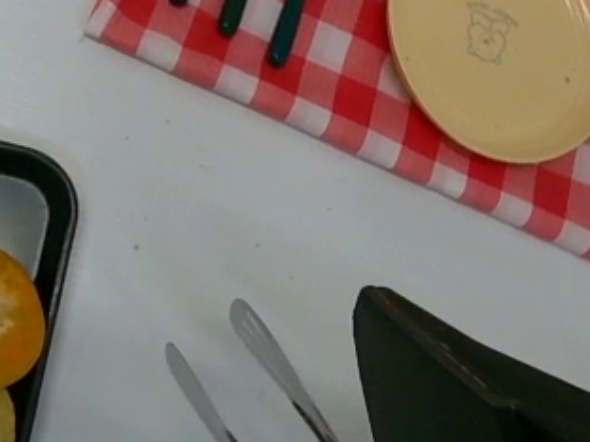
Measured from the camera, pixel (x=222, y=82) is 486mm away.
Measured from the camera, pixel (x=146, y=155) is 473mm away.
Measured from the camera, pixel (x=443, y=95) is 550mm away.
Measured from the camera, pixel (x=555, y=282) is 586mm away.
